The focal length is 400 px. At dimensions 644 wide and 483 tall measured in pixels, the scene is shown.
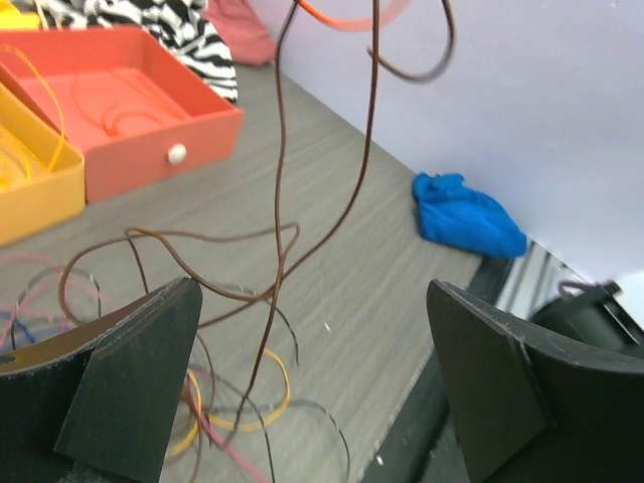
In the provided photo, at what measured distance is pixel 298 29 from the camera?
0.696 metres

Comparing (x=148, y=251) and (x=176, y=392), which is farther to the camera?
(x=148, y=251)

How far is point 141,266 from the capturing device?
1.141ft

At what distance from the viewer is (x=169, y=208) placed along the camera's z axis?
1.317 ft

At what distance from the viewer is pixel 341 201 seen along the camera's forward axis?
0.519 meters

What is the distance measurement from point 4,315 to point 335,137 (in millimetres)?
476

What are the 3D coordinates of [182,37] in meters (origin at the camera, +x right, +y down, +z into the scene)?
(-0.192, -0.281, 0.534)

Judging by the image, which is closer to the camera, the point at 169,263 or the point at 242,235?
the point at 169,263

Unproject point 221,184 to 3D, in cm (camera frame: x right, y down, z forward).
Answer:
(-11.6, -6.8, 45.5)

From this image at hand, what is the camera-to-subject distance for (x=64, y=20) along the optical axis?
1.627ft

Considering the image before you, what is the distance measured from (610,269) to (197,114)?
638 mm

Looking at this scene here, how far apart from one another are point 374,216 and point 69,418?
1.552 feet

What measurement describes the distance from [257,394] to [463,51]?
0.540 m

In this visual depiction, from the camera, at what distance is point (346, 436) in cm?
31.9

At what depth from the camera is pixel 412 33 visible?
59.8 centimetres

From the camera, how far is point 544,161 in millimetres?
576

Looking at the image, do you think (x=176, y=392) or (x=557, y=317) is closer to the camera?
(x=176, y=392)
